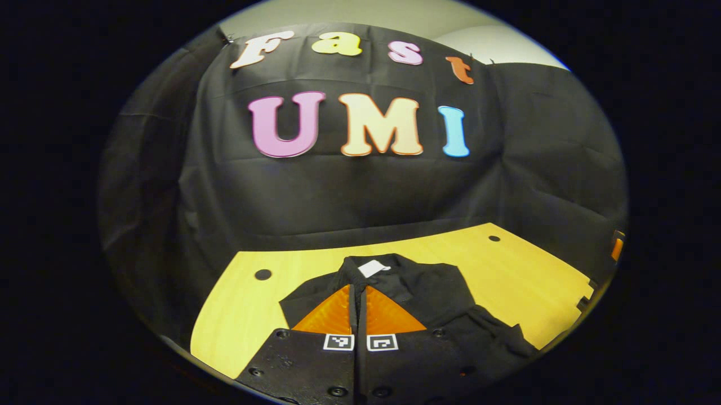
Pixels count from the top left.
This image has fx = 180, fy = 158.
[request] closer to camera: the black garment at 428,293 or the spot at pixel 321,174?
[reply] The black garment at 428,293
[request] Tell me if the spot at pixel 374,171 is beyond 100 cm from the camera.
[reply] No
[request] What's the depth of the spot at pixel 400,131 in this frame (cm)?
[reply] Approximately 64.3 cm
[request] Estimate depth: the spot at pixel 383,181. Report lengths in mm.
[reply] Approximately 682 mm
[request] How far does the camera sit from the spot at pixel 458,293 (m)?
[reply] Approximately 0.290 m
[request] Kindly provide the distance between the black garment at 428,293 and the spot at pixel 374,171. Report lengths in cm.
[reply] Approximately 51.0 cm
